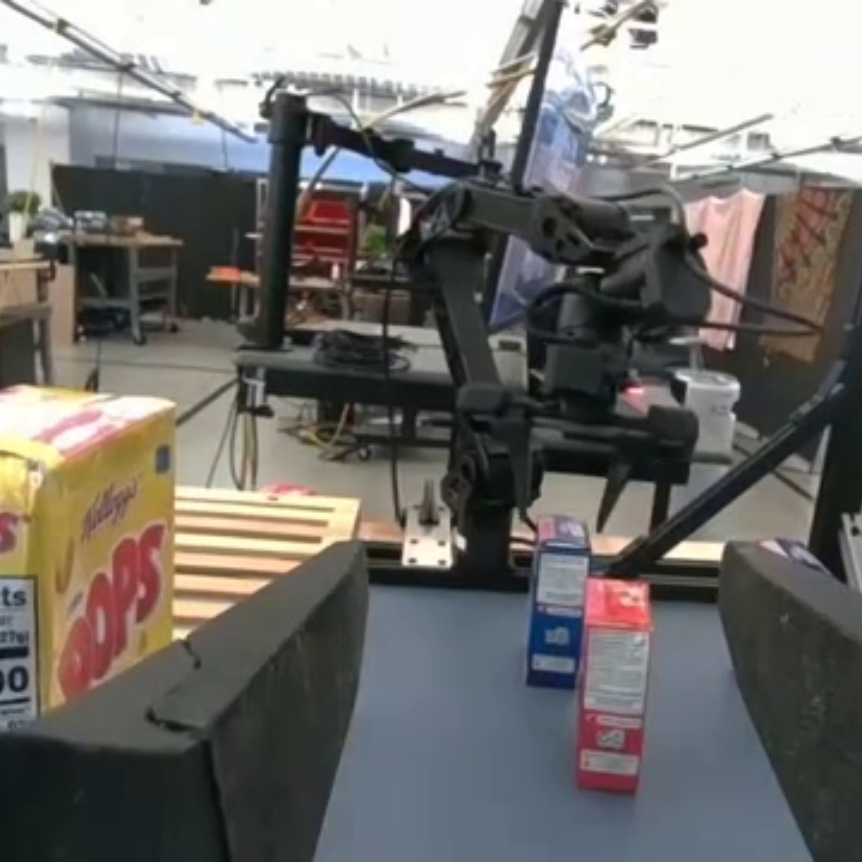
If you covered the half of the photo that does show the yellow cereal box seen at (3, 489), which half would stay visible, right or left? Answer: right
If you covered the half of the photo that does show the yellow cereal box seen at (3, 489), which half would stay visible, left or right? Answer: right
